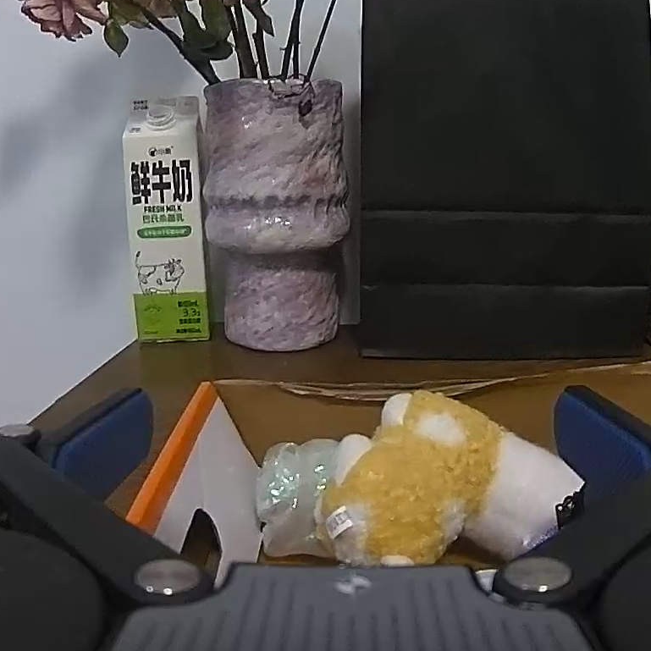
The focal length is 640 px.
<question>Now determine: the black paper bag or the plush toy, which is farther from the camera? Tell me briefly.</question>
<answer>the black paper bag</answer>
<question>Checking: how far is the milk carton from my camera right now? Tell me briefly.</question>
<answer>Approximately 568 mm.</answer>
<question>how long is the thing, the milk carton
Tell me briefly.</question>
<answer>Roughly 233 mm.</answer>
